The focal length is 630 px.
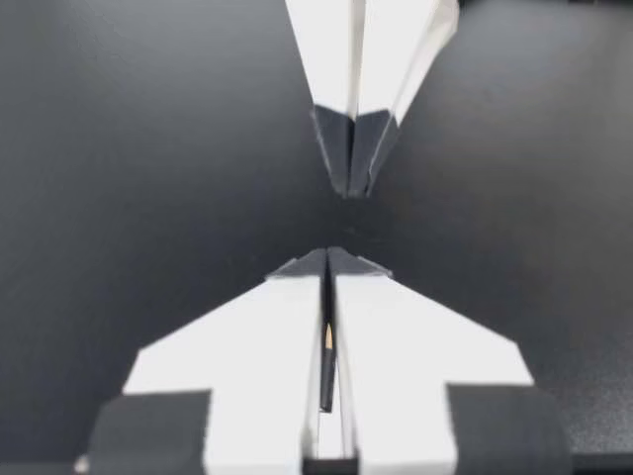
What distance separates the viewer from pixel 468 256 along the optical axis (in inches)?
15.52

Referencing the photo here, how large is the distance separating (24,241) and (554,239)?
33.0cm

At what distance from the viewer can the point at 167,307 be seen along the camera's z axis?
36.3cm

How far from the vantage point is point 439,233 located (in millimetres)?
403

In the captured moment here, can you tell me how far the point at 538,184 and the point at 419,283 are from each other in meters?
0.120

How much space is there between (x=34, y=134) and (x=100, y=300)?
0.146 metres

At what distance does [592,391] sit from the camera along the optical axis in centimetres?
34.6

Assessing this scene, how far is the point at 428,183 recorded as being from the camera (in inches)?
16.81

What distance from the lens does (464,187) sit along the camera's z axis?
42.6 centimetres

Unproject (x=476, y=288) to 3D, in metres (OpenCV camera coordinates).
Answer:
(0.084, 0.033, 0.379)

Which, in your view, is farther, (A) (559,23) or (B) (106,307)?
(A) (559,23)

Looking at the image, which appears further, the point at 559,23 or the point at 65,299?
the point at 559,23

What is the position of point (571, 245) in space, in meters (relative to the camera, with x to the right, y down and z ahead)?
(0.150, 0.008, 0.403)

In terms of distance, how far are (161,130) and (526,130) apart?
26.2 cm

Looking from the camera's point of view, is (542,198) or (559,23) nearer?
(542,198)

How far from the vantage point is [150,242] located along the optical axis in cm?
38.8

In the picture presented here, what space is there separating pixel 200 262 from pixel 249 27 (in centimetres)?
22.6

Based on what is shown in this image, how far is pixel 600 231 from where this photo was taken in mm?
411

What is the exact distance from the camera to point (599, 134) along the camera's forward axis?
1.514 ft

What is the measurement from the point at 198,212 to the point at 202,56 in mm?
150

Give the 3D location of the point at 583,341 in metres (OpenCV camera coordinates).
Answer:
(0.142, 0.062, 0.363)
